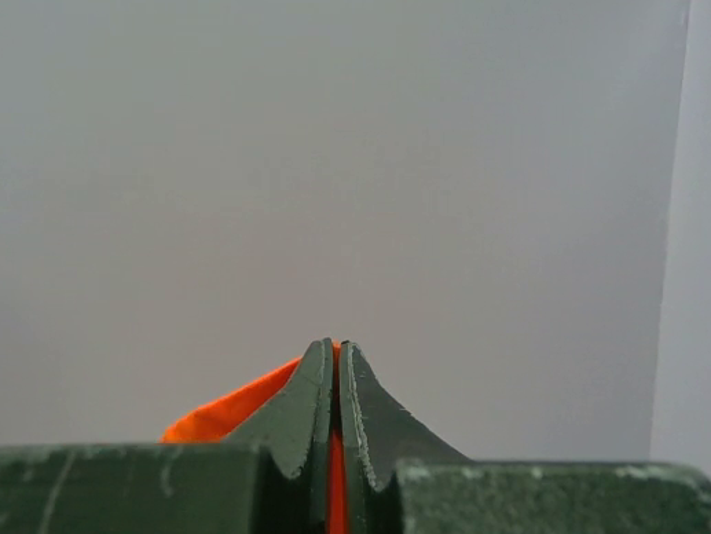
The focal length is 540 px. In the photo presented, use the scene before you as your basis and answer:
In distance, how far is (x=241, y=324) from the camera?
0.791m

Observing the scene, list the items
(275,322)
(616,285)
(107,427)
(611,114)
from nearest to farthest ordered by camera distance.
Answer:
(611,114)
(616,285)
(275,322)
(107,427)

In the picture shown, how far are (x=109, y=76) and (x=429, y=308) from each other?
539mm

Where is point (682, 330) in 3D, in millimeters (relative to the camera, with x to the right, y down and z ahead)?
(409, 80, 679)

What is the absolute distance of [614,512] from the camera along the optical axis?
31 mm

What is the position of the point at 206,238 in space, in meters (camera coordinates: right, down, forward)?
(-0.211, -0.040, 0.765)

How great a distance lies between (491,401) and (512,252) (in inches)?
8.62

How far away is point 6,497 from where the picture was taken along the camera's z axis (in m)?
0.031

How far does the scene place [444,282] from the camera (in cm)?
74.4

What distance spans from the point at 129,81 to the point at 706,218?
73.6 cm

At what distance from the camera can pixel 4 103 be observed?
29.48 inches

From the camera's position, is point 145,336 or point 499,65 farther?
point 145,336

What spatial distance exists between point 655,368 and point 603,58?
1.354 feet

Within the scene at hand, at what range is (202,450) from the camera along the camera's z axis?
0.033 metres

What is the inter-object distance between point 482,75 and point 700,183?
283 millimetres

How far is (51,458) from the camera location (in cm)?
3.3

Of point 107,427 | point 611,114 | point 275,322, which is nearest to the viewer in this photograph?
point 611,114

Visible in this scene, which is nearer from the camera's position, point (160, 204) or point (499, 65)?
point (499, 65)

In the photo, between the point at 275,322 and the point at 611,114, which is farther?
the point at 275,322

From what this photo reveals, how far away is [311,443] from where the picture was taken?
0.077 metres

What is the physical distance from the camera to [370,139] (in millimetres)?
711

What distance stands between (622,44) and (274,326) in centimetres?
57.2

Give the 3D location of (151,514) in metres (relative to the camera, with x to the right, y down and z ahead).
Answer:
(-0.012, 0.014, 0.030)
